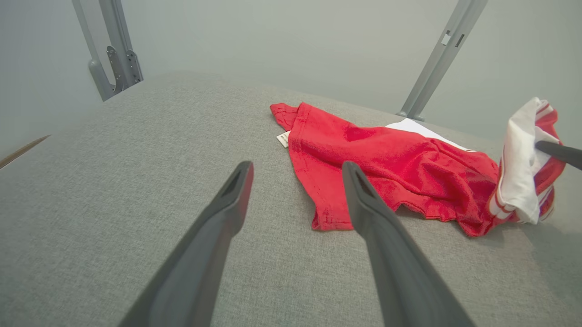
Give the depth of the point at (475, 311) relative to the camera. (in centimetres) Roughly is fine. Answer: 18 centimetres
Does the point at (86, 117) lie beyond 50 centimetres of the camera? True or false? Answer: false
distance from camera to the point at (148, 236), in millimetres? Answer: 185 millimetres
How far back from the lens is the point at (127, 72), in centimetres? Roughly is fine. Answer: 74 centimetres
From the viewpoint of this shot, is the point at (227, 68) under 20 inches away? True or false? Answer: false
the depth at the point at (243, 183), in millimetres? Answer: 93 millimetres
